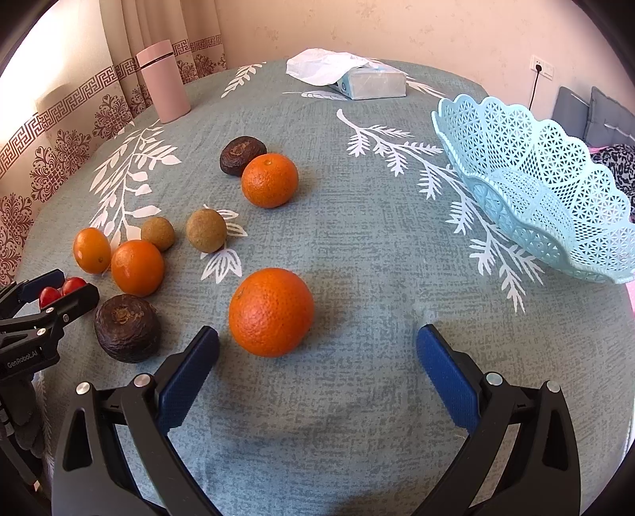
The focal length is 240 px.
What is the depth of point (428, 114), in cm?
24.7
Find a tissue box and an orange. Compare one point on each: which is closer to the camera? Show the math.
Tissue box: at (373, 79), depth ≈ 25.5 cm
Orange: at (272, 309), depth ≈ 9.0 cm
Compare the depths: 9.0 < 25.5
Closer: orange
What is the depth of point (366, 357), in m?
0.105
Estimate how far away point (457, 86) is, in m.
0.322
